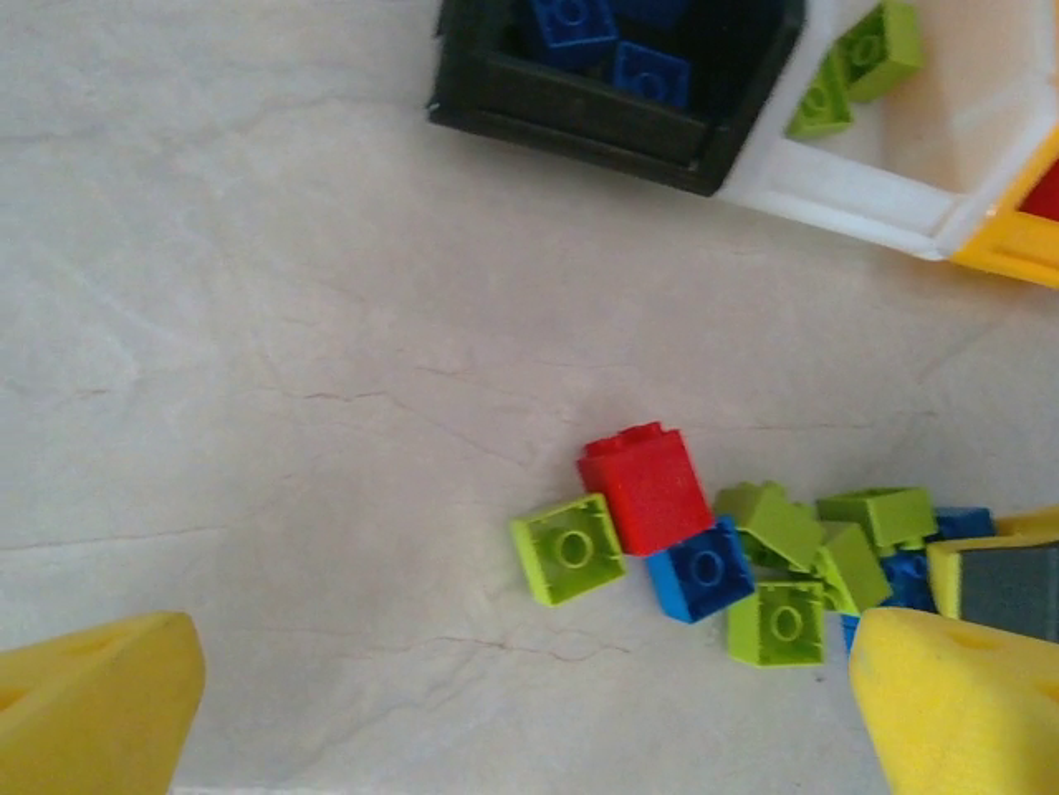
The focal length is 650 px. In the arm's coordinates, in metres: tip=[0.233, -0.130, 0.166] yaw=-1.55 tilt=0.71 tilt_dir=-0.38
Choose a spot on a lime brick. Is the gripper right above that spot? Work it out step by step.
Lime brick: at (568, 549)
Going straight down, the gripper lands at: (387, 574)
Error right in the image ~ 0.062 m
Error up in the image ~ 0.009 m
Image right, in the arm's axes = (cos(yaw), sin(yaw)) = (cos(-1.55), sin(-1.55)) = (0.021, -1.000)
Image up, in the arm's axes = (-sin(yaw), cos(yaw)) = (1.000, 0.021)
Move = error right * image right + error up * image up = 0.062 * (0.021, -1.000) + 0.009 * (1.000, 0.021) = (0.010, -0.062) m
Target = tip + move = (0.233, -0.130) + (0.010, -0.062) = (0.243, -0.192) m
Length of the move = sqrt(0.010**2 + (-0.062)**2) = 0.063 m
Lined up (within 0.02 m)? 0.063 >= 0.02, so no
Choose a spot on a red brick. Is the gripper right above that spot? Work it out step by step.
Red brick: at (649, 486)
Going straight down, the gripper lands at: (387, 574)
Error right in the image ~ 0.087 m
Error up in the image ~ 0.030 m
Image right, in the arm's axes = (cos(yaw), sin(yaw)) = (cos(-1.55), sin(-1.55)) = (0.021, -1.000)
Image up, in the arm's axes = (-sin(yaw), cos(yaw)) = (1.000, 0.021)
Move = error right * image right + error up * image up = 0.087 * (0.021, -1.000) + 0.030 * (1.000, 0.021) = (0.032, -0.086) m
Target = tip + move = (0.233, -0.130) + (0.032, -0.086) = (0.265, -0.216) m
Length of the move = sqrt(0.032**2 + (-0.086)**2) = 0.092 m
Lined up (within 0.02 m)? 0.092 >= 0.02, so no
